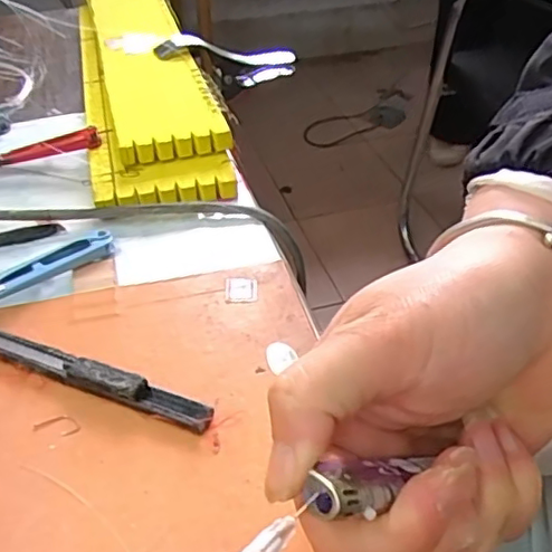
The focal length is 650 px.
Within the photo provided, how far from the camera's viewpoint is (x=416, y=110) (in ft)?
5.903

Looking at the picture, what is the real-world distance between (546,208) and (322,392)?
0.336 feet

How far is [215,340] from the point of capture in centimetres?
28.3

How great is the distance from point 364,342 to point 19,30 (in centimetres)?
50.3

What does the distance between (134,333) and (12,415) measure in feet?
0.196

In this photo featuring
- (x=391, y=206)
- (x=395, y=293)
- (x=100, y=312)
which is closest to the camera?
(x=395, y=293)

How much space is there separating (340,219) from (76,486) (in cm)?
125.4

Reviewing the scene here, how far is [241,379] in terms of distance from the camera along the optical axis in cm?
26.5

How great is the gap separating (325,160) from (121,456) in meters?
1.511

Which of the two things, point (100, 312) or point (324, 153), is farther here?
point (324, 153)

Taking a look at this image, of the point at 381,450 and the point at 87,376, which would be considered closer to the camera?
the point at 381,450

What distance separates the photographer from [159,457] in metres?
0.237

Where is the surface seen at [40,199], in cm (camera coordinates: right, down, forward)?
(-13.6, -4.4, 37.3)

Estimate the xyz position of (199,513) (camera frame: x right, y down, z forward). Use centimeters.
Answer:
(-2.6, 7.9, 22.1)

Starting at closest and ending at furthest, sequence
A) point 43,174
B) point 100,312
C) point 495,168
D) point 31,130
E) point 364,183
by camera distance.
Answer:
point 495,168 → point 100,312 → point 43,174 → point 31,130 → point 364,183

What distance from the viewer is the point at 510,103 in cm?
28.9

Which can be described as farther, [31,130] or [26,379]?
[31,130]

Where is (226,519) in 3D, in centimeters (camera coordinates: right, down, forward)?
(-1.7, 8.0, 21.9)

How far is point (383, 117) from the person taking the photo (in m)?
1.820

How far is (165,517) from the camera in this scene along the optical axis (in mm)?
219

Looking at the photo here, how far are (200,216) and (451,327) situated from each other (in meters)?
0.203

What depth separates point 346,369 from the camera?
17.5cm

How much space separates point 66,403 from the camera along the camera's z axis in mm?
255
